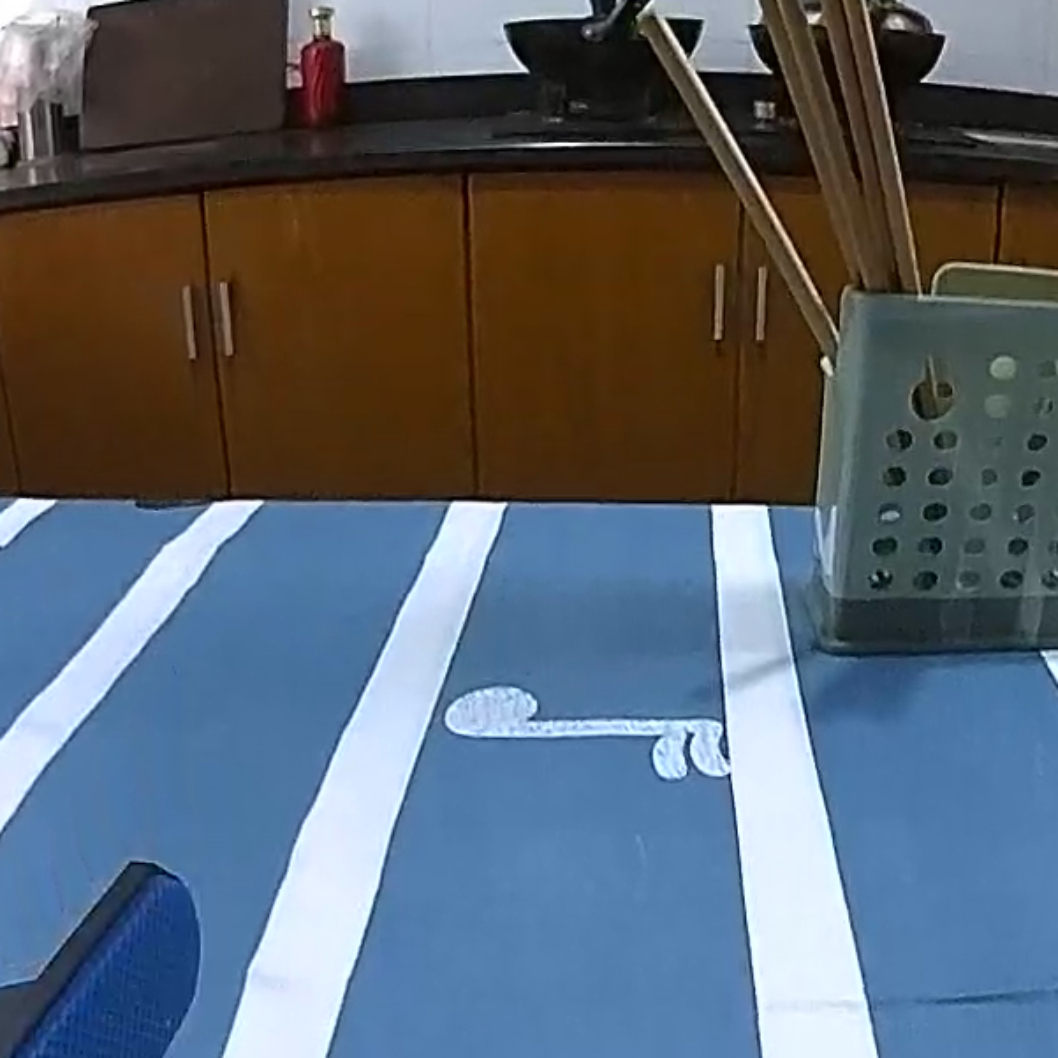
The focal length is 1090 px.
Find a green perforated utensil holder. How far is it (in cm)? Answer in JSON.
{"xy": [990, 423], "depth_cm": 38.7}
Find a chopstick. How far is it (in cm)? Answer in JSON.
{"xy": [786, 18], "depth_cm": 30.0}
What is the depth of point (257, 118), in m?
1.819
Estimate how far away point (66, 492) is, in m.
1.567
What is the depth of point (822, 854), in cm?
31.5
